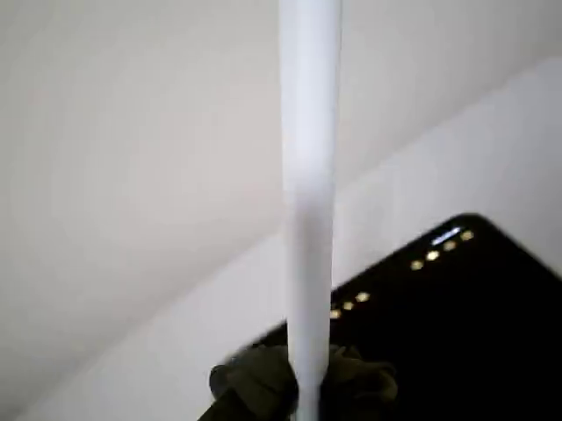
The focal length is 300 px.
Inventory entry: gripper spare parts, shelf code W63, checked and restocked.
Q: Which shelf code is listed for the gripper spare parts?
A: The shelf code listed is W63.
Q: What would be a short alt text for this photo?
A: White bar in front of a dark, rounded-corner object
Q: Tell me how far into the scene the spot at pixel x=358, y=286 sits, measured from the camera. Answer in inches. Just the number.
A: 7.6
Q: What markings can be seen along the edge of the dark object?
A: There is a row of small yellowish dots along its edge, with a short bright white mark near the corner.
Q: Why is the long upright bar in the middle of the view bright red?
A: The long upright bar isn't red; it is white.
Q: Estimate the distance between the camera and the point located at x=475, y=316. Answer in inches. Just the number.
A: 5.6
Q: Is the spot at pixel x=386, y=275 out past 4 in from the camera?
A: Yes.
